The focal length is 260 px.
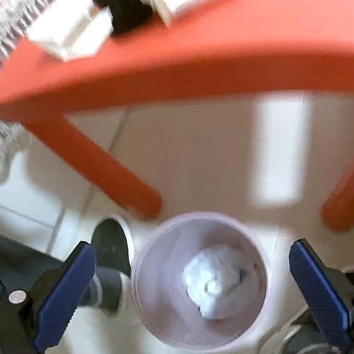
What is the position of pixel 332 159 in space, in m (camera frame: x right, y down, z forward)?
(0.370, -0.042, 0.532)

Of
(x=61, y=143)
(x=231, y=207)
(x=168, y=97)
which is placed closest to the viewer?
(x=168, y=97)

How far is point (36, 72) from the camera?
0.707 feet

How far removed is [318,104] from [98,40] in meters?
0.61

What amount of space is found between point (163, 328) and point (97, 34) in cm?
39.8

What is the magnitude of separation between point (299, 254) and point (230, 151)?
55.2 centimetres

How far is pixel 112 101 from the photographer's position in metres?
0.20

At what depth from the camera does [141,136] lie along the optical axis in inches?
29.82

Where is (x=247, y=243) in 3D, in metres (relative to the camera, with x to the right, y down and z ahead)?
(0.108, 0.103, 0.379)

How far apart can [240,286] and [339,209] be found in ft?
0.82

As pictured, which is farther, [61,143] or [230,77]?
[61,143]

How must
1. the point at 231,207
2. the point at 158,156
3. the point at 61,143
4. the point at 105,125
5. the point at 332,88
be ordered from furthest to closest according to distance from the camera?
the point at 105,125
the point at 158,156
the point at 231,207
the point at 61,143
the point at 332,88

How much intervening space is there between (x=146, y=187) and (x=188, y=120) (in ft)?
0.81

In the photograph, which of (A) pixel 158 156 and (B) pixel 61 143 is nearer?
(B) pixel 61 143

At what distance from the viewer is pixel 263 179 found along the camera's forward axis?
0.58 meters

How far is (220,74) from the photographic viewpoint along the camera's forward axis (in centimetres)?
15.2

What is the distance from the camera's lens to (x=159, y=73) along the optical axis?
0.527 ft

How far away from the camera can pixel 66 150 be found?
1.231 ft

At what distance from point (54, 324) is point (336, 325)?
95mm

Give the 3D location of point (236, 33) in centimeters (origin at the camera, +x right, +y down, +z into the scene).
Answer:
(3.6, -8.9, 13.9)

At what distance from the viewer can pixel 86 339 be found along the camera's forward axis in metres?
0.57

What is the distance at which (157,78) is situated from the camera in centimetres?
16.5

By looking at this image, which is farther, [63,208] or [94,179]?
[63,208]
